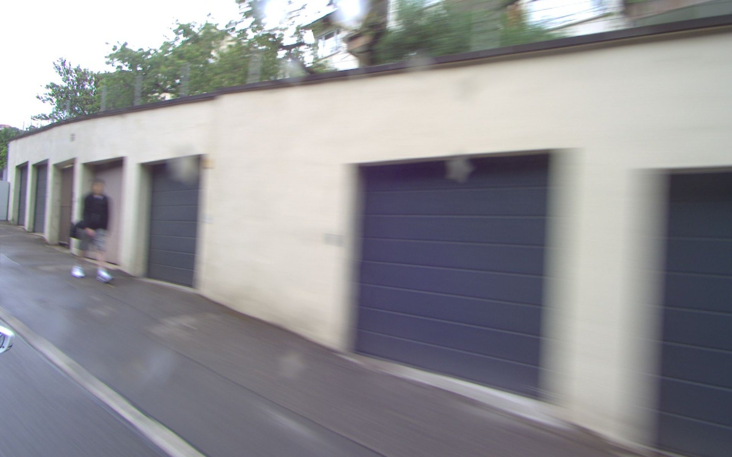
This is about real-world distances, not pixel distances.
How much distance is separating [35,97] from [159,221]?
36234mm

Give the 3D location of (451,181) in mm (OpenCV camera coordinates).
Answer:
(903, -597, 4068)

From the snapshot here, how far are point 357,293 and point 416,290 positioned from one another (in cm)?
81

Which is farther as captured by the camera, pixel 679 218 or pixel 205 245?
pixel 205 245

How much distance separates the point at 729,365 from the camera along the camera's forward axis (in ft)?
9.50

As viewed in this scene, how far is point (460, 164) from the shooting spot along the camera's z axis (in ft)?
13.1

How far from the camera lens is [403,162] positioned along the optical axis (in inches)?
169

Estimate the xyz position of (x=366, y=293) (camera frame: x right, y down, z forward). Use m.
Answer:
(-0.01, 0.65, 4.66)

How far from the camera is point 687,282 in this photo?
3.06 meters

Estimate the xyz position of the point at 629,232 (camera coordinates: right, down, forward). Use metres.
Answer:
(2.17, -0.05, 3.11)

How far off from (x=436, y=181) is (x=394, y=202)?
23.2 inches

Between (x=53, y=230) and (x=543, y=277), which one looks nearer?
(x=543, y=277)

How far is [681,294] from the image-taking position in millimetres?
3076

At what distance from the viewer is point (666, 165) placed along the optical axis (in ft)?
9.77

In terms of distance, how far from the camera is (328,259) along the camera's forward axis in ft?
15.4

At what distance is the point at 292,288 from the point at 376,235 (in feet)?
4.44

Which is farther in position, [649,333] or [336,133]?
[336,133]

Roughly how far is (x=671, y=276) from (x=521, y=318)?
124 cm

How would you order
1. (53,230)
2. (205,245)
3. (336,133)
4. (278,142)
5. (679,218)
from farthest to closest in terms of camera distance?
(53,230), (205,245), (278,142), (336,133), (679,218)

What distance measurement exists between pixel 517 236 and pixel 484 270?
462 millimetres

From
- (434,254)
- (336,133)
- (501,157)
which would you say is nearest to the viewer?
(501,157)

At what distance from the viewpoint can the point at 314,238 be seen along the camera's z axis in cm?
485

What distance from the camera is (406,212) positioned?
14.2 ft
